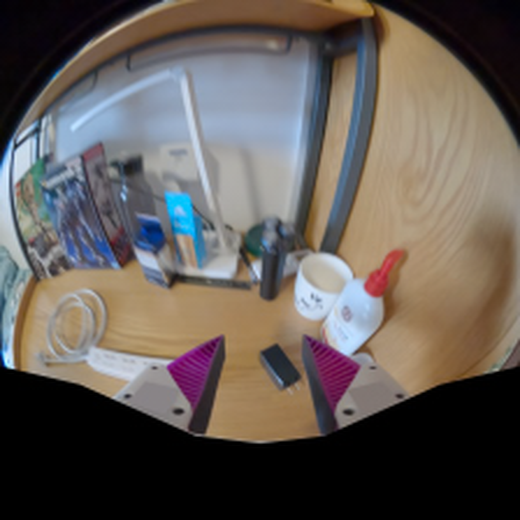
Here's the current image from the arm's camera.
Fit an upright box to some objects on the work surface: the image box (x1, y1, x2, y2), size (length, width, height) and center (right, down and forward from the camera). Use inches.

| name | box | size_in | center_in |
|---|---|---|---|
| black bottle | [260, 230, 281, 299] | [1.4, 0.7, 6.1] | [0.7, 0.9, 13.3] |

